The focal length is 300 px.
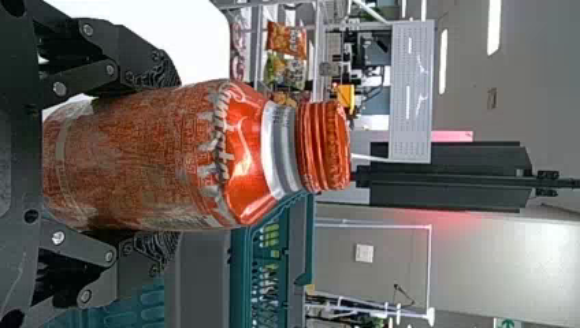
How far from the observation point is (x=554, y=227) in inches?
74.54

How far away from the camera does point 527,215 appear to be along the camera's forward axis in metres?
2.04

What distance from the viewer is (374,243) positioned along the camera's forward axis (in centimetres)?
218.0

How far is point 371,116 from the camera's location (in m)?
8.49

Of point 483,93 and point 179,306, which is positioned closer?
point 179,306

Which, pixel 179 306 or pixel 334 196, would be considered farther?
pixel 334 196

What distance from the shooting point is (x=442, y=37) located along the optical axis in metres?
5.91

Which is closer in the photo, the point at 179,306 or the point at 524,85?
the point at 179,306

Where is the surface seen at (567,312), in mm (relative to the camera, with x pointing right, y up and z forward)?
(1763, -954, 1879)

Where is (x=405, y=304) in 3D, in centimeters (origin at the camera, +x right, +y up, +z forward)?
(80.8, -99.1, 205.9)

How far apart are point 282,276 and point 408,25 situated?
1406 millimetres

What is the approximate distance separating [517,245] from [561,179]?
36.04 inches

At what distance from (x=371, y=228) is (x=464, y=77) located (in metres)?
3.71

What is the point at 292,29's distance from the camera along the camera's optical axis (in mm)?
1499

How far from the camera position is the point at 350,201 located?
2236 millimetres

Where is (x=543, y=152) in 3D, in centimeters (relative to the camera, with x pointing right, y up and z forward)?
(227.2, 9.3, 262.6)

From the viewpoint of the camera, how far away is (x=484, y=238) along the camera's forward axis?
199.7 cm

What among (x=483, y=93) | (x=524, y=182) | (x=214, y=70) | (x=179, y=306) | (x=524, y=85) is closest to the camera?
(x=179, y=306)

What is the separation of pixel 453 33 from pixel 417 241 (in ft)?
15.48

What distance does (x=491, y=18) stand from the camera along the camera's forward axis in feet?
12.25

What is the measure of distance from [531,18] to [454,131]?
7.058ft

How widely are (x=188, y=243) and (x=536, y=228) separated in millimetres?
2432

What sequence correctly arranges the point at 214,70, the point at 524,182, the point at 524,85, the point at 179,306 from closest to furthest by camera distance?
the point at 179,306 → the point at 214,70 → the point at 524,182 → the point at 524,85
